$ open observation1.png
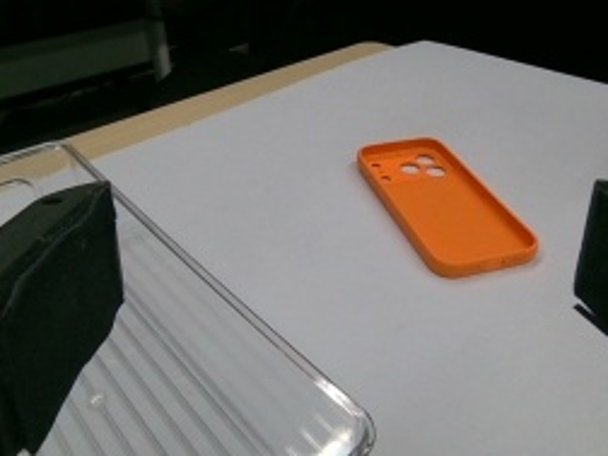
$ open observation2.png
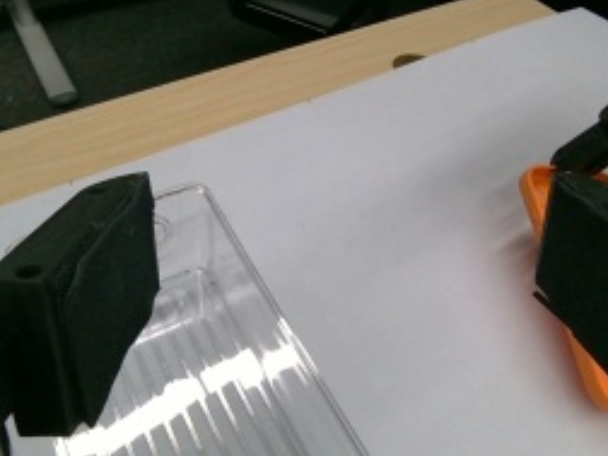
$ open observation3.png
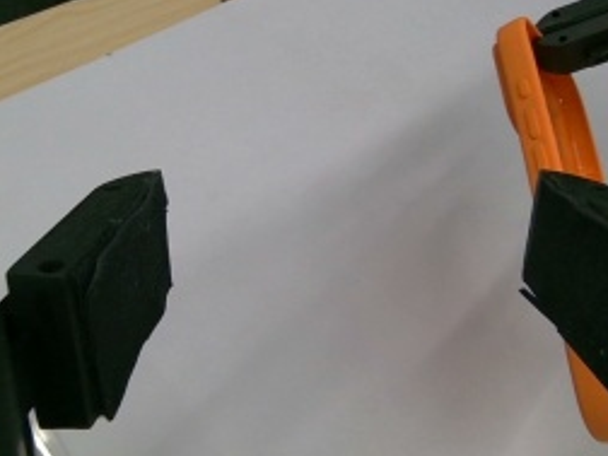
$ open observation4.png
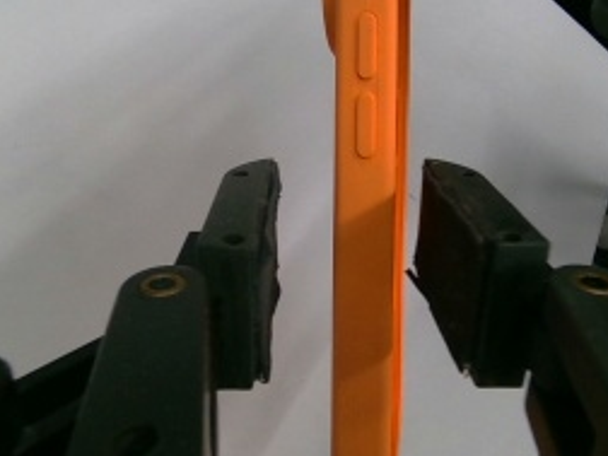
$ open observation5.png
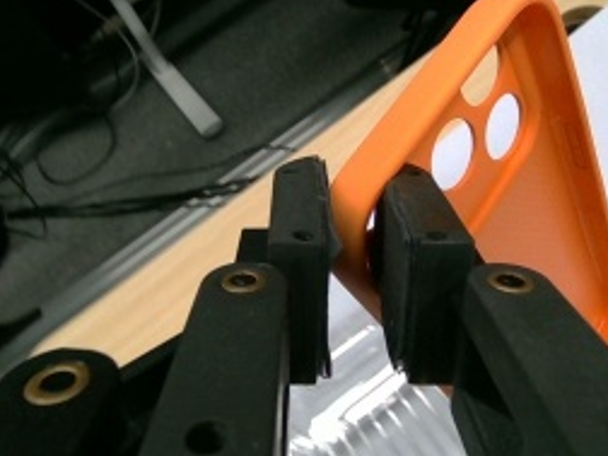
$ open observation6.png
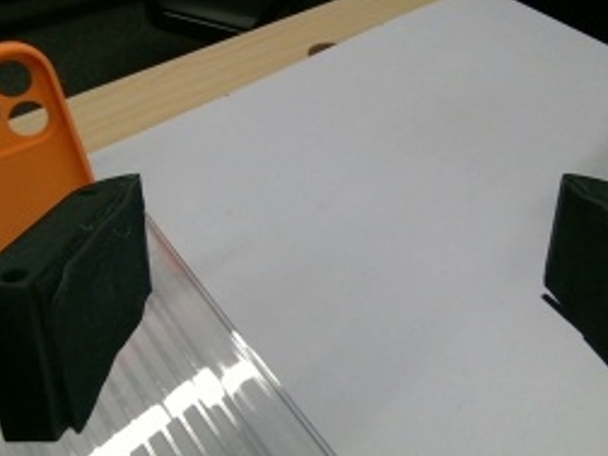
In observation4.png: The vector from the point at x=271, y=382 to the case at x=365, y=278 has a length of 12.2 cm.
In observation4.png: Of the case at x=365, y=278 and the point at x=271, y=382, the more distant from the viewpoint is the point at x=271, y=382.
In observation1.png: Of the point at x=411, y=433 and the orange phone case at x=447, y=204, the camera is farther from the orange phone case at x=447, y=204.
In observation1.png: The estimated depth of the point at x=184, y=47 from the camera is 245.3 cm.
